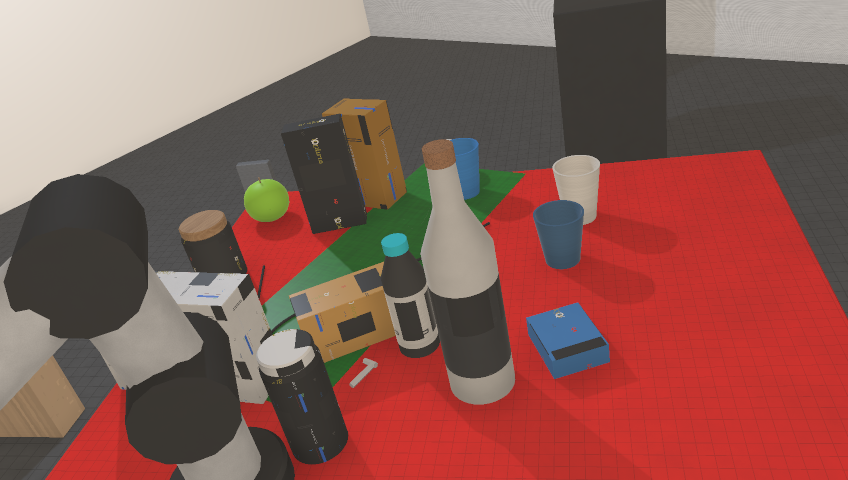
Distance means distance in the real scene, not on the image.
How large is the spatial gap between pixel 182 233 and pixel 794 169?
245.3 cm

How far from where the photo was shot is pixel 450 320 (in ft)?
2.384

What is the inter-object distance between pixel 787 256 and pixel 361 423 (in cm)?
58.1

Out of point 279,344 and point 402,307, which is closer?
point 279,344

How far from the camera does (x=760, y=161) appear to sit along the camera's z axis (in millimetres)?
1114

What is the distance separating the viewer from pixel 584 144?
9.303 feet

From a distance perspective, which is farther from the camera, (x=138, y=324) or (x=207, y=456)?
(x=207, y=456)

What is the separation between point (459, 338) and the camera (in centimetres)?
73.6

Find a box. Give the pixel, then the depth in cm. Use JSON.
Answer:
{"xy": [567, 340], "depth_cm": 80.3}

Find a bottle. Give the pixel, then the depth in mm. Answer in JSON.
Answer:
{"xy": [408, 299], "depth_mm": 822}

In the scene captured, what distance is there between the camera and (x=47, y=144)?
3.922 metres

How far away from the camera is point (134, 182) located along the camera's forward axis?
385.3 cm

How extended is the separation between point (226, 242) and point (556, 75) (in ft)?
10.811

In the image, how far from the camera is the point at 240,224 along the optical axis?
1.268 metres

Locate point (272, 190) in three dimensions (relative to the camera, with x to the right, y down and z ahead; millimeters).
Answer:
(-263, -86, 1216)

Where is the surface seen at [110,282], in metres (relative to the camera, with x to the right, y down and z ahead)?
(-0.240, 0.033, 0.536)

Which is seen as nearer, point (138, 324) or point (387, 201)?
point (138, 324)

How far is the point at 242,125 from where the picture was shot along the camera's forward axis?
431.2 centimetres

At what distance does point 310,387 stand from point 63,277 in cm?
26.4
